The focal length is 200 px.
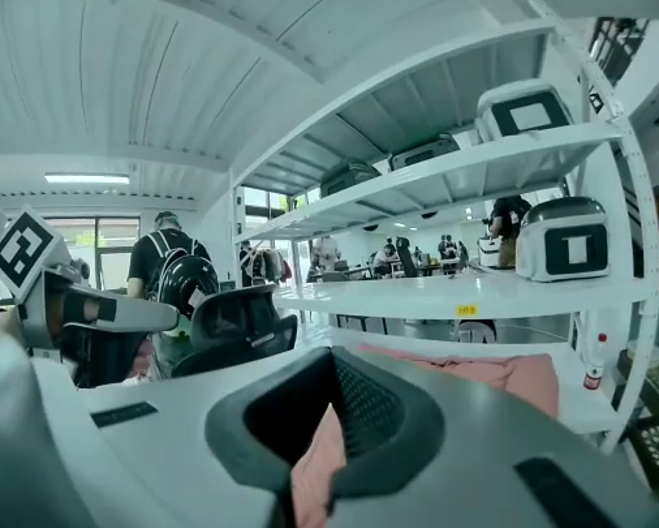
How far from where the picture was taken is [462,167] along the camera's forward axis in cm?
44.3

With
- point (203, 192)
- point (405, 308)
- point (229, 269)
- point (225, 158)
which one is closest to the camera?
point (405, 308)

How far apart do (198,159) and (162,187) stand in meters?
1.457

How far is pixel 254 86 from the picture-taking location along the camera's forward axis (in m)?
1.387

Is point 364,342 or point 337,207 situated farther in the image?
point 364,342

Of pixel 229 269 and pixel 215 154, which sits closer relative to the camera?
pixel 215 154

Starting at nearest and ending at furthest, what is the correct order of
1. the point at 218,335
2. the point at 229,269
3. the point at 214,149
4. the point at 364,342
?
1. the point at 218,335
2. the point at 364,342
3. the point at 214,149
4. the point at 229,269

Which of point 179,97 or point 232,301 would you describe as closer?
point 232,301

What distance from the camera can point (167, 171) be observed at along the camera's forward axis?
2.474 m

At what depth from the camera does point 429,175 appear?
0.504 meters

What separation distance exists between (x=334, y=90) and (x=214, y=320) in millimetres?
1861

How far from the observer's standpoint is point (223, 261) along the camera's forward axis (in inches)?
170.88

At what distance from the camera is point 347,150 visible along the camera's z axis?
1091mm

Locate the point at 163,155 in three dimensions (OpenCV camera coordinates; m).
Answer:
(-2.192, -1.382, 1.917)

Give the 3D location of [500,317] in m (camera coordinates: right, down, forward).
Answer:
(0.454, 0.149, 0.416)

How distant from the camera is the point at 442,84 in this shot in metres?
0.553

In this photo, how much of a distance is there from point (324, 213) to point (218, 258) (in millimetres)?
4274

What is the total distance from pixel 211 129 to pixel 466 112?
2539 mm

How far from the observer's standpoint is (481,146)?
0.395m

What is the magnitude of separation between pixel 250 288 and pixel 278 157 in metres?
0.878

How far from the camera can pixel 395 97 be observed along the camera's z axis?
2.148 ft

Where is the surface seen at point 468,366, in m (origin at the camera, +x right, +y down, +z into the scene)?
(0.407, 0.311, 0.475)

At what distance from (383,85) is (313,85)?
3.835 feet
